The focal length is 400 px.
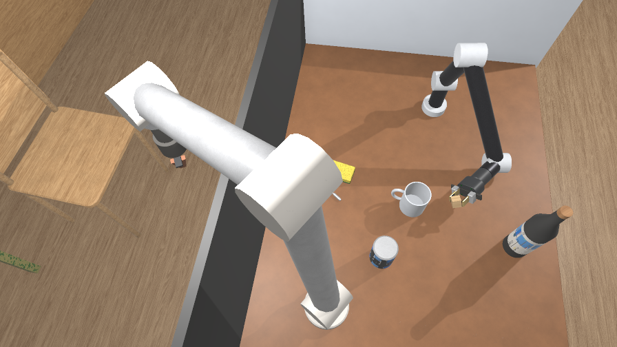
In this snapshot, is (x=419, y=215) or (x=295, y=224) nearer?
(x=295, y=224)

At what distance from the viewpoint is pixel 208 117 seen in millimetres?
655

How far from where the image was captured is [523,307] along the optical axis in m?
1.17

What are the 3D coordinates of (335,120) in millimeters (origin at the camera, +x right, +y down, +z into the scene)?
(102, -197, 1493)

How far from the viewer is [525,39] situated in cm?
147.9

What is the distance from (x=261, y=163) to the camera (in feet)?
1.76

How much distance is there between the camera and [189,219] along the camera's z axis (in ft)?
6.78

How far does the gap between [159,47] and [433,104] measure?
6.370ft

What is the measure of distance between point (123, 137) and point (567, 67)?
252.9 cm

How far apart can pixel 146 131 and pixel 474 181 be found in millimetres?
1837

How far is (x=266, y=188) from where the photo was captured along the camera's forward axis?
1.619ft

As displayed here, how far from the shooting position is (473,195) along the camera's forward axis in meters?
1.21

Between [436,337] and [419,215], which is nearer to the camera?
[436,337]

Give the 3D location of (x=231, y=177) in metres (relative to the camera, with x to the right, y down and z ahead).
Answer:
(-0.114, 0.006, 0.587)

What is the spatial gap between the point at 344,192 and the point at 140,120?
744 mm

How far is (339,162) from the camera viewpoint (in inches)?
54.58

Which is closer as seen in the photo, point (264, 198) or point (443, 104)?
point (264, 198)
